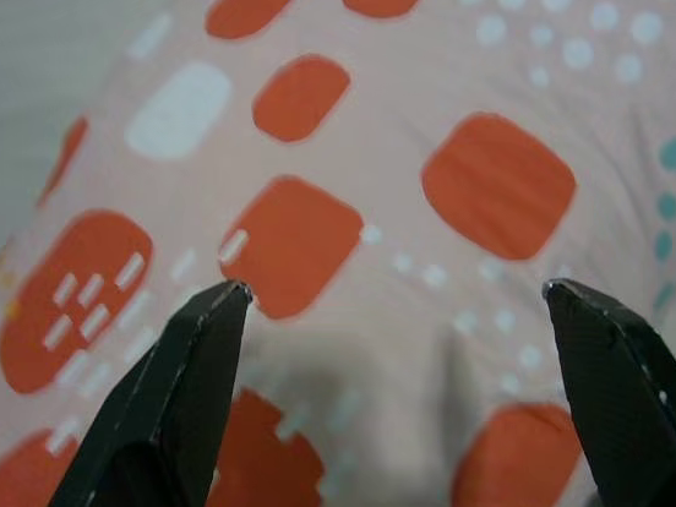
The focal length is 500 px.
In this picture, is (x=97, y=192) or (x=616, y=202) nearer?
(x=616, y=202)

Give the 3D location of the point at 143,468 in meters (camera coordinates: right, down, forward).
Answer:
(-0.026, 0.029, 0.069)

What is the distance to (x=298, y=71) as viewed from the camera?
23.1cm

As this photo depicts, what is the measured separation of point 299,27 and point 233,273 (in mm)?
126

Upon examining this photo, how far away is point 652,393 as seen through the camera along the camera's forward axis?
70 millimetres

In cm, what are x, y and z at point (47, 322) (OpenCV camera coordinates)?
(-13.3, 3.2, 23.4)

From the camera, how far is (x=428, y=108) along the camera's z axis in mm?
212

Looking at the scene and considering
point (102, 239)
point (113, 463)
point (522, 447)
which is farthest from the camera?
point (102, 239)

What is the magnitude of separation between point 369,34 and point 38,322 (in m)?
0.204

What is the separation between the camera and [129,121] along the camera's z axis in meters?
0.256

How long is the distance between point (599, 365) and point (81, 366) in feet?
0.677

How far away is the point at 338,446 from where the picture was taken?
183 millimetres

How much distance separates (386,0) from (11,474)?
10.61 inches

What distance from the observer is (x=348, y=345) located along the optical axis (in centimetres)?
19.1

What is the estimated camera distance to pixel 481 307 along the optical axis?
19.0cm

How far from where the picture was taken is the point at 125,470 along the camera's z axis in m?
0.067

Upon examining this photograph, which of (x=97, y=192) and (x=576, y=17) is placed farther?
(x=97, y=192)

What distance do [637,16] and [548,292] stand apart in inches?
7.04

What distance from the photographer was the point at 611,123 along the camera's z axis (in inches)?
8.12

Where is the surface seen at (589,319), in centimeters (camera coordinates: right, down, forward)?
(4.7, 1.2, 8.9)

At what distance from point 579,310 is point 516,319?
10.1cm

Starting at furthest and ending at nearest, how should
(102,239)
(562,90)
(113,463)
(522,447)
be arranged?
(102,239) → (562,90) → (522,447) → (113,463)

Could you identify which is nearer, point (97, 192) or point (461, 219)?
point (461, 219)
